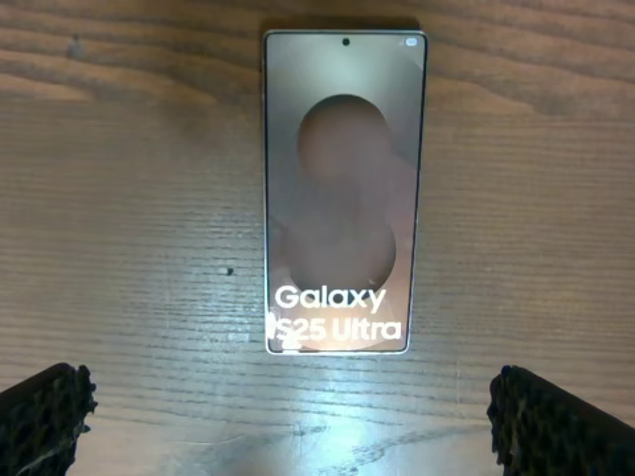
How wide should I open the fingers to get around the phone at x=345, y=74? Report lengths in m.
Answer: 0.075 m
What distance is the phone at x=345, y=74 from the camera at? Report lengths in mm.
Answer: 200 mm
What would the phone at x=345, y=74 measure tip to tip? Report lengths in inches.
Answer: 6.3 in
